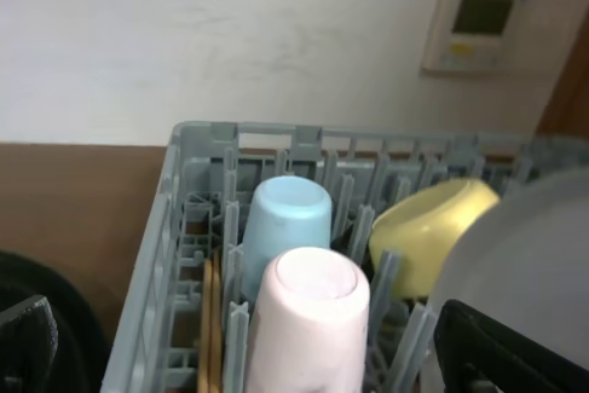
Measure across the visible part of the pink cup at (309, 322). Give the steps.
True size: about 5.9 cm
Endpoints: (254, 318), (367, 327)
Size in the image = sqrt((367 - 254)^2 + (327 - 318)^2) = 113 px
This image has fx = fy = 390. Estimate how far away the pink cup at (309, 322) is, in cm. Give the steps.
Distance from the camera = focal length * true size / size in the image = 390 * 5.9 / 113 = 20.4 cm
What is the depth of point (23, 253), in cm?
38.1
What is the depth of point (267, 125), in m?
0.446
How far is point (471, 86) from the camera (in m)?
0.619
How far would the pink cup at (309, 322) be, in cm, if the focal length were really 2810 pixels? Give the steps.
Distance from the camera = focal length * true size / size in the image = 2810 * 5.9 / 113 = 146.7 cm
